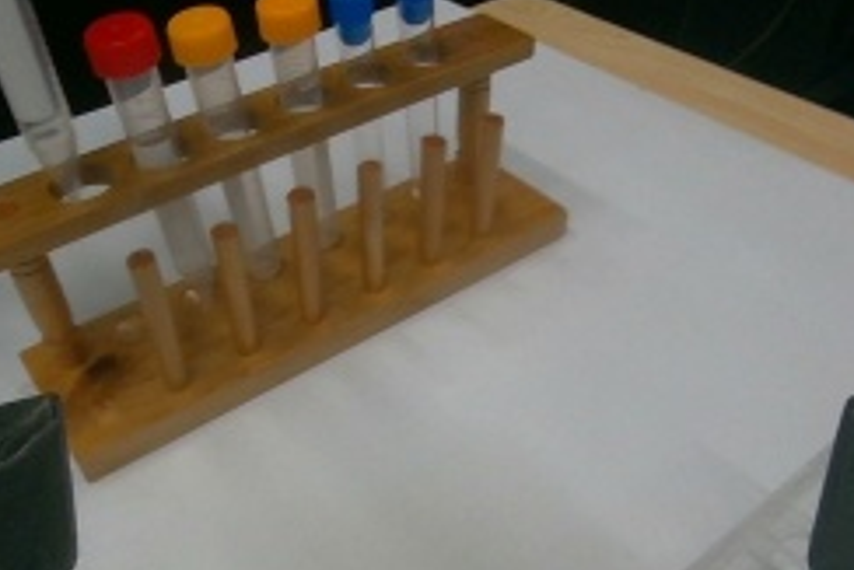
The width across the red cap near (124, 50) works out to 2.1 cm.
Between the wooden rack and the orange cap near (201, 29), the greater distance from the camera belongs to the wooden rack.
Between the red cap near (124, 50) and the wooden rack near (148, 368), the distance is 11.8 cm.
